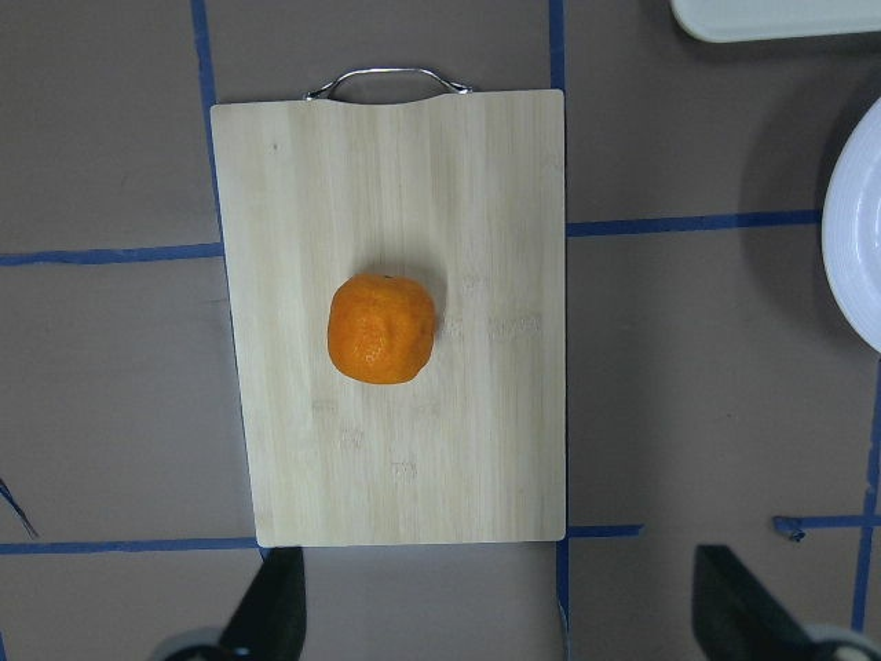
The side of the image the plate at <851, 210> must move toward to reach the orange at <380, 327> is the left.
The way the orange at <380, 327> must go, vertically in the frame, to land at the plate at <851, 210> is up.
